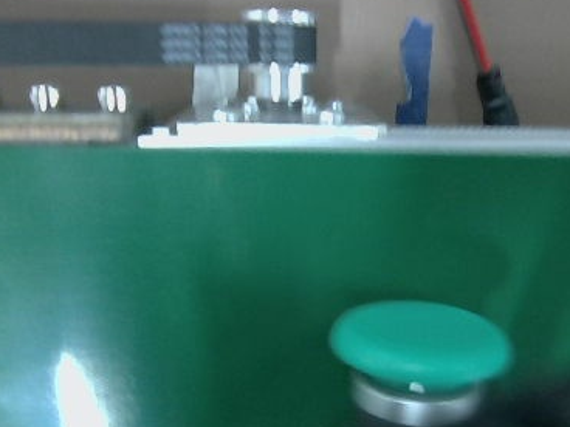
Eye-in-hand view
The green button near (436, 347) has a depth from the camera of 0.159 m.
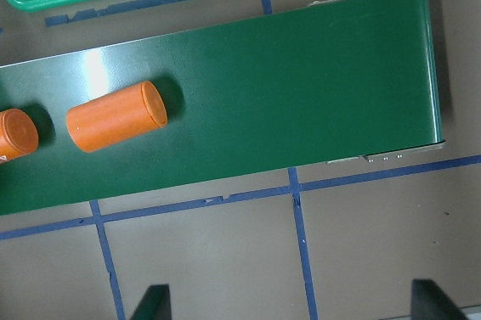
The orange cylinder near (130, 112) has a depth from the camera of 0.362 m.
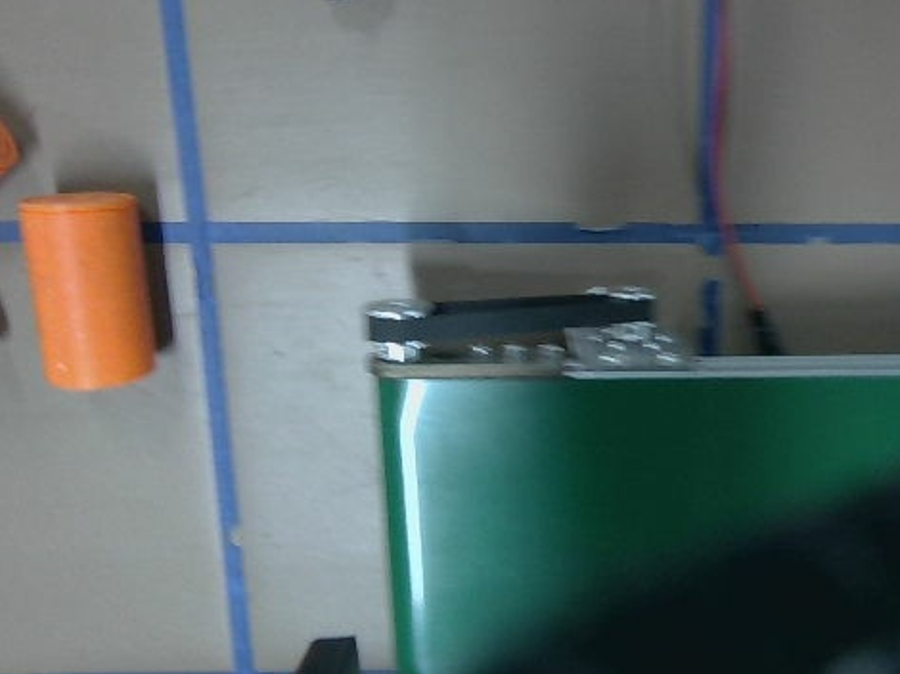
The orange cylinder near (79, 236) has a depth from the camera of 0.377 m.
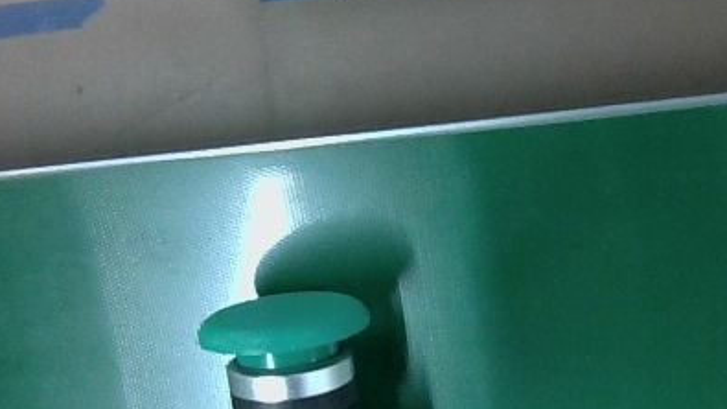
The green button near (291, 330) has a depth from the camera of 0.180 m.
